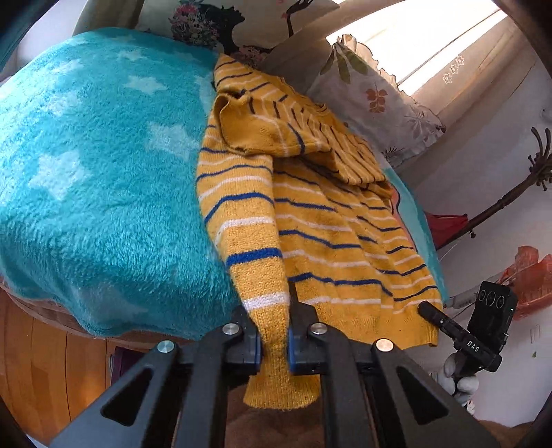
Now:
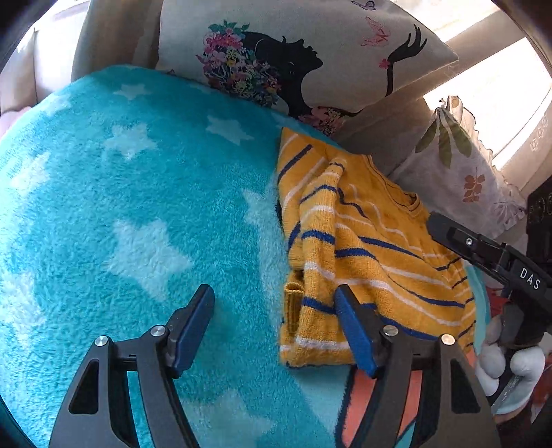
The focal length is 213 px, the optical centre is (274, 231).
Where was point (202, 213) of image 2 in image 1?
[172, 77]
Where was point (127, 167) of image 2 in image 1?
[133, 63]
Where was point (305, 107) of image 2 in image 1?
[235, 47]
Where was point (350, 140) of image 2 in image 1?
[271, 73]
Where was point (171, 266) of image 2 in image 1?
[157, 87]
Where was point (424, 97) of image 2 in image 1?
[326, 38]
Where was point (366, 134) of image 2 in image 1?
[283, 68]
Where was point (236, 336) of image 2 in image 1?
[186, 109]
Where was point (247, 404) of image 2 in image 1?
[188, 131]
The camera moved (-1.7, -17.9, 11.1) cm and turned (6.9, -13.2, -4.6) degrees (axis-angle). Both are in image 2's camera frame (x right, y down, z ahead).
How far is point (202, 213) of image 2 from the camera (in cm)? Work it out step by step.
Same point in image 1: (172, 77)
Lens distortion: too large to triangulate
Depth: about 14.6 cm
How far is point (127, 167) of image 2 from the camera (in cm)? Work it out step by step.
Same point in image 1: (133, 63)
Lens distortion: too large to triangulate
Depth: about 13.4 cm
